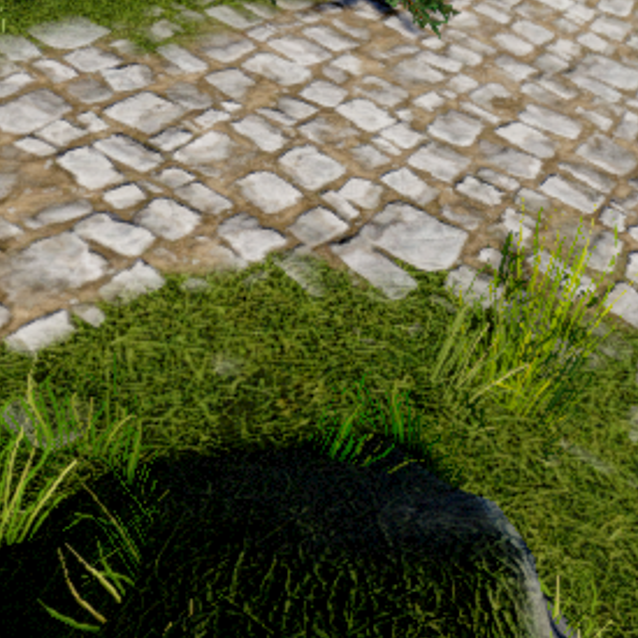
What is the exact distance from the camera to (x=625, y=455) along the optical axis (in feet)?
9.87

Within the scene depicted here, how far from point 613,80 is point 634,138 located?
2.64 ft

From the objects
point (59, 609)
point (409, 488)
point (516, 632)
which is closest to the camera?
point (516, 632)

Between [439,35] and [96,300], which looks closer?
[96,300]

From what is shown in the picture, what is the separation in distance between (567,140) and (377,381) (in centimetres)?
245

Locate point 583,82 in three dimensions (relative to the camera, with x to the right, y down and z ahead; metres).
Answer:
(1.99, -1.78, 5.18)

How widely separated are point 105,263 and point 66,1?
2.65 m

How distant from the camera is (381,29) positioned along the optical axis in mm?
5417

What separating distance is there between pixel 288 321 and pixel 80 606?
150cm

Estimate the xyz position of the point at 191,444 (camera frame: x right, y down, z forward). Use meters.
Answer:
(-0.44, 0.43, 2.98)

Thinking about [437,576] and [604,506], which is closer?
[437,576]

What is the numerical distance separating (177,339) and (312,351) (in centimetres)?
56

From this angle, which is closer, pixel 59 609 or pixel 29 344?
pixel 59 609

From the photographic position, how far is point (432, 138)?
4.46 meters

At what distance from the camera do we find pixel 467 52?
530 centimetres

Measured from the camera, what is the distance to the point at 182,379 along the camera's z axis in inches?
126

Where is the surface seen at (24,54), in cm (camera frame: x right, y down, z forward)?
(-173, -160, 461)

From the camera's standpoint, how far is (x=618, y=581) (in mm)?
2635

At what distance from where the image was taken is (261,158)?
13.6ft

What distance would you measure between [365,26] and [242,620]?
15.0ft

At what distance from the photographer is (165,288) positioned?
3463mm

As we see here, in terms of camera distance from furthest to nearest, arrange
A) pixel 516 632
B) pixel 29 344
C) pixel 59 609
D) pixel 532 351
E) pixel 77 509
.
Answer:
pixel 29 344 → pixel 532 351 → pixel 77 509 → pixel 59 609 → pixel 516 632

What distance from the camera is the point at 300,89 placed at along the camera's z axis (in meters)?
4.68
